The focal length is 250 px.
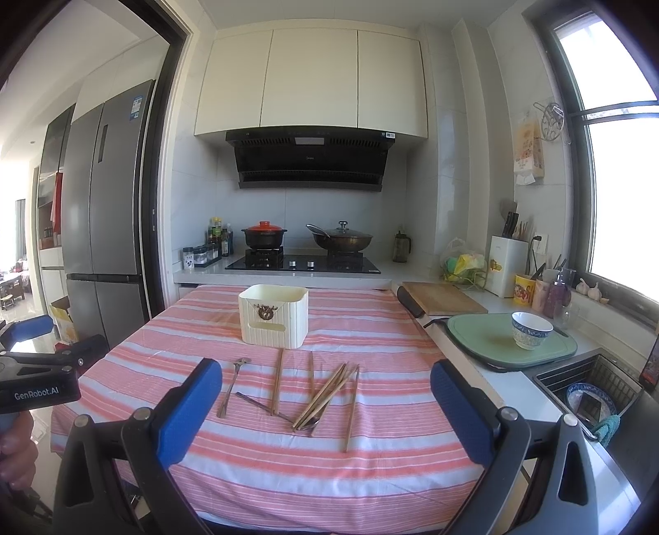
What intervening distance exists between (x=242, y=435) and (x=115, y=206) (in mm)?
1259

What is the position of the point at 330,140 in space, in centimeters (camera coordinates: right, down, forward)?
(2.9, -76.9, 119.8)

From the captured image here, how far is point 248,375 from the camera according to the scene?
484 millimetres

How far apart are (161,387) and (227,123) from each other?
1245 millimetres

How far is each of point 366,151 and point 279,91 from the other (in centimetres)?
59.0

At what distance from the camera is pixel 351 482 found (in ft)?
0.842

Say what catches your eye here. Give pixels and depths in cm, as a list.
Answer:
- green mat [486,337]: 50.5 cm
- cream holder box [273,315]: 57.9 cm
- table [370,485]: 25.2 cm
- blue-patterned bowl [531,329]: 40.3 cm

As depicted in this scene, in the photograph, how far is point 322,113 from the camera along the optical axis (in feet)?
3.462

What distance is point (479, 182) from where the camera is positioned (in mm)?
959

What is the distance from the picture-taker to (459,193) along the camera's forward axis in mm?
1057

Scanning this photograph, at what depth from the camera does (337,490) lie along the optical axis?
24.7 cm

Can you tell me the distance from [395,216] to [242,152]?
1.029 metres

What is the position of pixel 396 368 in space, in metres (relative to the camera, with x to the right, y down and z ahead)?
(0.160, 0.187, 0.531)

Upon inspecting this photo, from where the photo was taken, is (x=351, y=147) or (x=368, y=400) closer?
(x=368, y=400)

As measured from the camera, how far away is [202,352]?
547 millimetres

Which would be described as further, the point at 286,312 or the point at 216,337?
the point at 216,337

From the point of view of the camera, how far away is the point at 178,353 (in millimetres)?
528

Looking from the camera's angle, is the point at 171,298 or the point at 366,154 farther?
the point at 366,154
